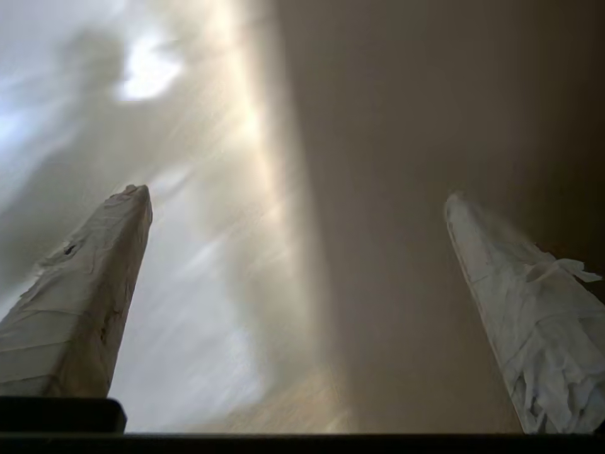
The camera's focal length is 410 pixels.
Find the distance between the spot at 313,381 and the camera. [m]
Approximately 0.714 m.
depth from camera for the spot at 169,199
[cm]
It's about 51.8 cm away.
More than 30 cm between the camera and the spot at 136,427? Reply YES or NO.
YES
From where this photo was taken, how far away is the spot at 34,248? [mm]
That's 483 mm.
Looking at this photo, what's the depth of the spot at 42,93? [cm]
Looks like 43.0 cm.
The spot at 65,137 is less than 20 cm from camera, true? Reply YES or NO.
NO
